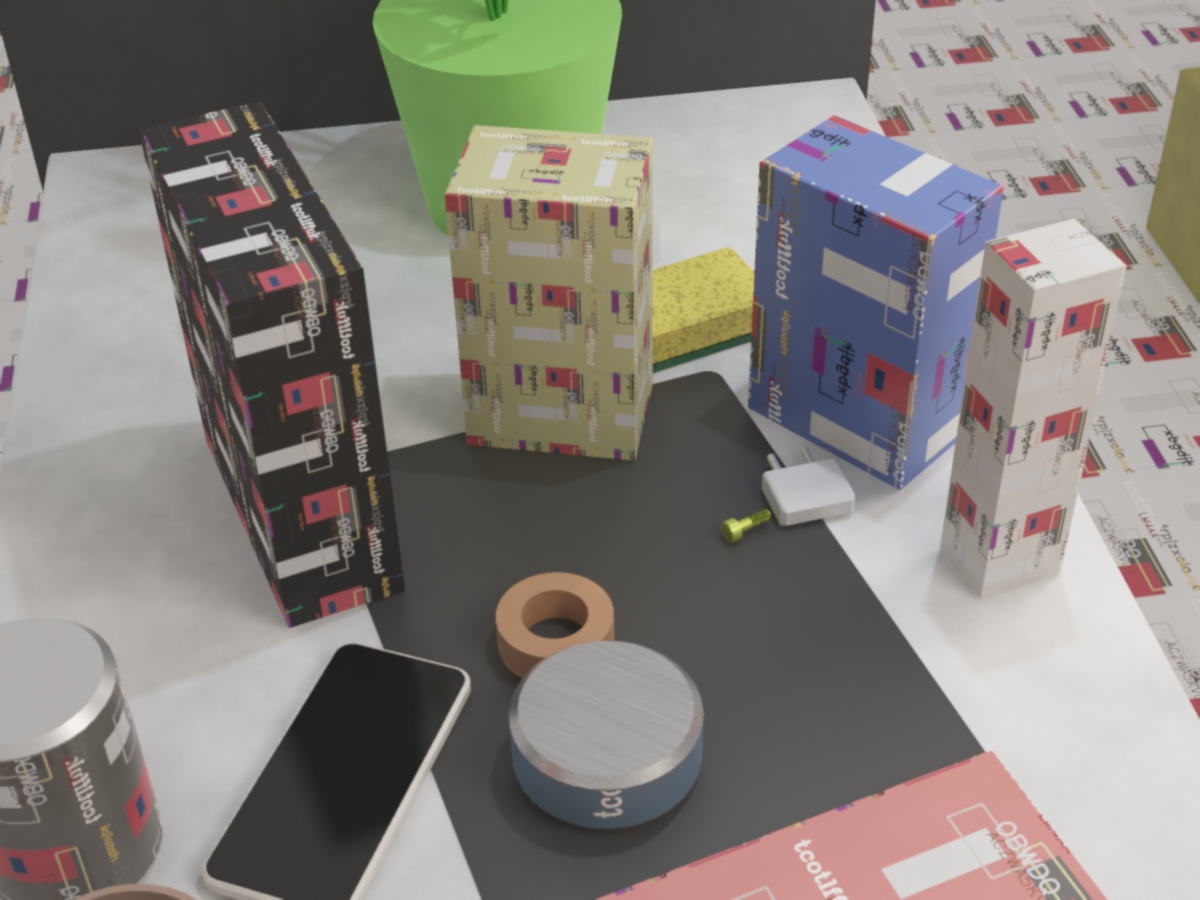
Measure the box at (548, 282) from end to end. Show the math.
Physical size ~ 17.2 cm
Edges: (548, 130), (548, 451)
Size in pixels = 451 - 130 = 321 px
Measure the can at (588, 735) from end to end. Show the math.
Physical size ~ 8.3 cm
Edges: (510, 735), (702, 735)
Size in pixels = 702 - 510 = 192 px
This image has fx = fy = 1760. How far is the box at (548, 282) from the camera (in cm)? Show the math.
Distance from the camera = focal length * physical size / size in pixels = 1760 * 17.2 / 321 = 94.3 cm
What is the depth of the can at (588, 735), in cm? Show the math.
Distance from the camera = focal length * physical size / size in pixels = 1760 * 8.3 / 192 = 76.1 cm
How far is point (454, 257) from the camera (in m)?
0.88
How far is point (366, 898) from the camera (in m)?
0.74
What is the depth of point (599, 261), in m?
0.86
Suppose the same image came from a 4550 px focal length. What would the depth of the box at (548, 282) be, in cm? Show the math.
Distance from the camera = focal length * physical size / size in pixels = 4550 * 17.2 / 321 = 243.8 cm
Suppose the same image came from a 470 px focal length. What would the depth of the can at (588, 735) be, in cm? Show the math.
Distance from the camera = focal length * physical size / size in pixels = 470 * 8.3 / 192 = 20.3 cm
